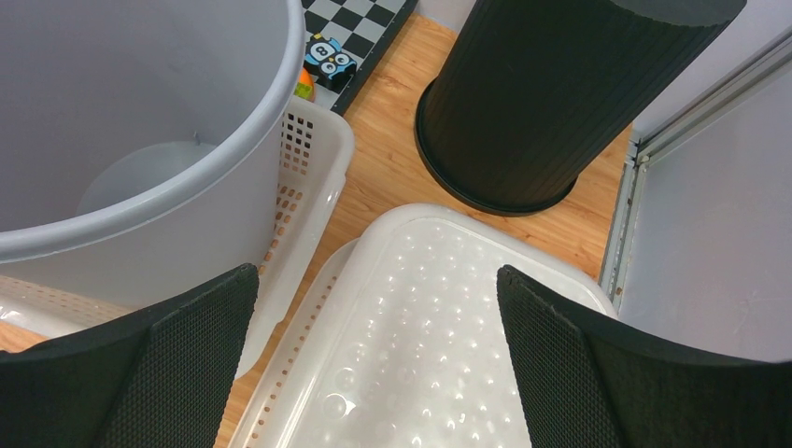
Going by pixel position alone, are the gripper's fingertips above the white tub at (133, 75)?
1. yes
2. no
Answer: 2. no
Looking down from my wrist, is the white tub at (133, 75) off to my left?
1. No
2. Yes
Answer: 2. Yes
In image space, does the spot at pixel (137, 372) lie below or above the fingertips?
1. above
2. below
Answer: 2. below
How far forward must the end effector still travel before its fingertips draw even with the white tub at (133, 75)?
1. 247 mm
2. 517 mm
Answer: 1. 247 mm
